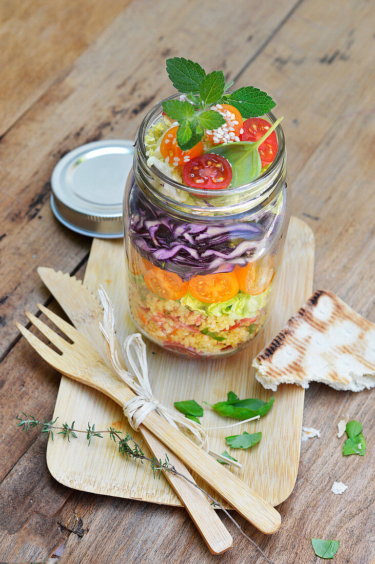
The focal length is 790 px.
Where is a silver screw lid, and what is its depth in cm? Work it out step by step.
Pixel: (92, 187)
Opposite edges: (80, 233), (106, 139)
Span in pixels = sqrt((106 - 80)^2 + (233 - 139)^2) = 98 px
True span: about 5.9 cm
Distance = focal length * true span / span in pixels = 790 * 5.9 / 98 = 47.6 cm
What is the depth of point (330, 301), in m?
0.427
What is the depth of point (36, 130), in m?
0.515
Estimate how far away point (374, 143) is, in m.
0.515
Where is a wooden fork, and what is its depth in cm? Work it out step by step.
Pixel: (117, 390)
Opposite edges: (27, 316), (277, 528)
Span in pixels = sqrt((277 - 27)^2 + (528 - 316)^2) = 328 px
True span: about 16.0 cm
Distance = focal length * true span / span in pixels = 790 * 16.0 / 328 = 38.5 cm
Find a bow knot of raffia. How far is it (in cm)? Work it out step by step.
Pixel: (140, 378)
Opposite edges: (99, 286), (208, 451)
Span in pixels = sqrt((208 - 99)^2 + (451 - 286)^2) = 198 px
True span: about 9.9 cm
Distance = focal length * true span / span in pixels = 790 * 9.9 / 198 = 39.5 cm
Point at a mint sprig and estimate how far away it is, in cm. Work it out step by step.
Pixel: (205, 100)
Opposite edges: (162, 102), (275, 104)
Span in pixels = sqrt((275 - 162)^2 + (104 - 102)^2) = 113 px
True span: about 5.1 cm
Distance = focal length * true span / span in pixels = 790 * 5.1 / 113 = 35.7 cm
